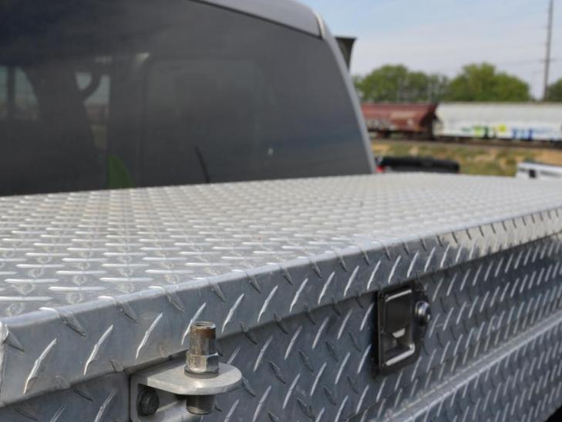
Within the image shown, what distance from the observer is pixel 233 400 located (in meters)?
1.10

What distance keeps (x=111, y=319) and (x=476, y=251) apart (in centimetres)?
96

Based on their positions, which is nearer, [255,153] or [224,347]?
[224,347]

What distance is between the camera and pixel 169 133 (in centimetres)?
237

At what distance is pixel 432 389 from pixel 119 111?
1.01m

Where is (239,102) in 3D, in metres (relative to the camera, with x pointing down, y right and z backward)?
(-0.30, -0.12, -2.60)

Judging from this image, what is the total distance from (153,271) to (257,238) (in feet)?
1.14

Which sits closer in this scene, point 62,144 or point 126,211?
point 126,211

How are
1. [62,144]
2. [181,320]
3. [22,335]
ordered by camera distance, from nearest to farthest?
[22,335] → [181,320] → [62,144]

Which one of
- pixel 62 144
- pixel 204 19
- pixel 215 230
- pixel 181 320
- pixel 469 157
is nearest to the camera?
pixel 181 320

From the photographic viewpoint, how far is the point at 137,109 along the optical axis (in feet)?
7.31

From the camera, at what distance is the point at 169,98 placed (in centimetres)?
233

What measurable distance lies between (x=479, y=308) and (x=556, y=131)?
48.3m

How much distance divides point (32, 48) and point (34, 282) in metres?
1.09

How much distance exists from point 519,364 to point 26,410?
56.8 inches

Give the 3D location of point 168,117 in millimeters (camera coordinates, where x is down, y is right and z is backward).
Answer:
(-239, -289, -2336)

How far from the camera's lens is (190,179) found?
243 cm

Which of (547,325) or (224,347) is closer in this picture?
(224,347)

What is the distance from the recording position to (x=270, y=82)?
9.03 feet

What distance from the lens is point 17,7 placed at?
193 cm

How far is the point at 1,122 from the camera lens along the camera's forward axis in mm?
1892

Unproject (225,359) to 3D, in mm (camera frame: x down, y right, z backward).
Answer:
(177, -66, -1083)

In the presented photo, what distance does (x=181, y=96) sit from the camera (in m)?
2.37
